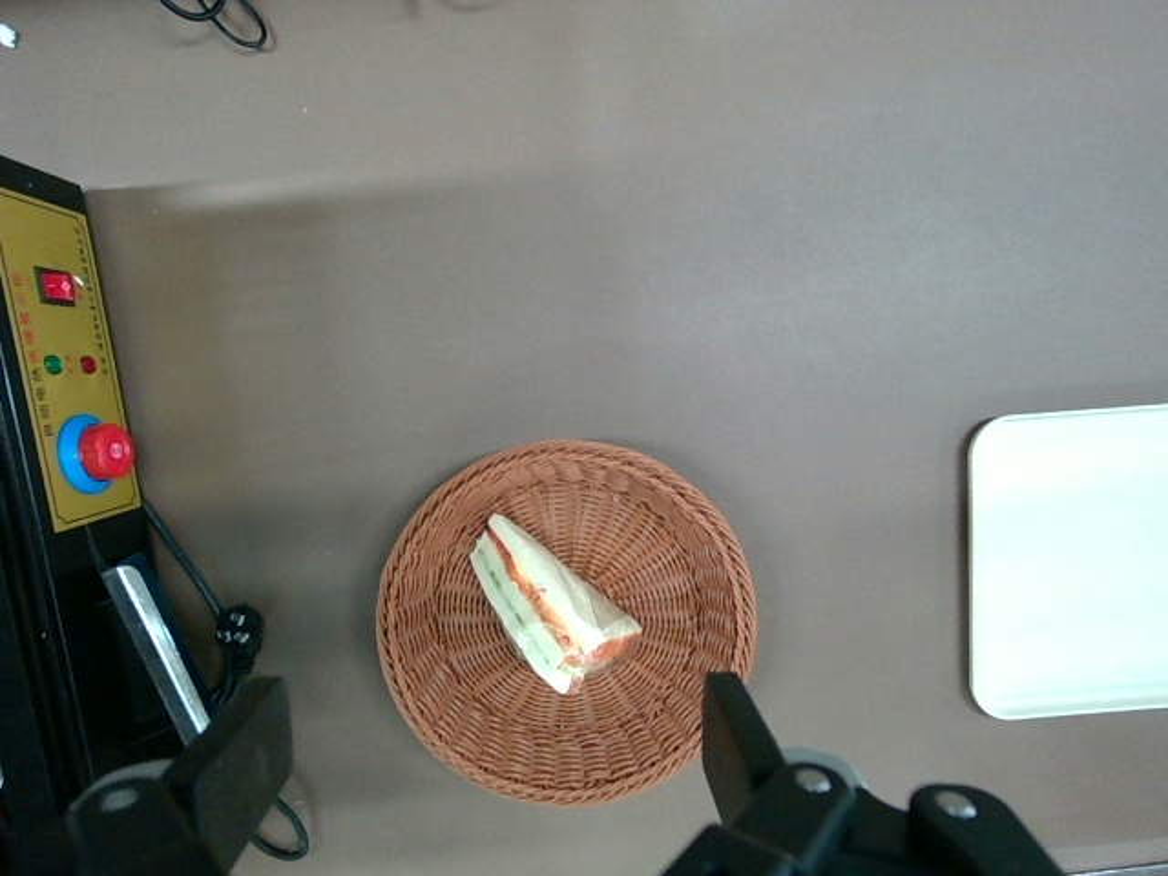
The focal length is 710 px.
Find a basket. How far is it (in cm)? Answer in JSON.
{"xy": [446, 730], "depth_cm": 56.5}
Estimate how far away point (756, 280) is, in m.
0.58
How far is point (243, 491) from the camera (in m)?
0.59
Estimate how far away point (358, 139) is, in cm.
56.1
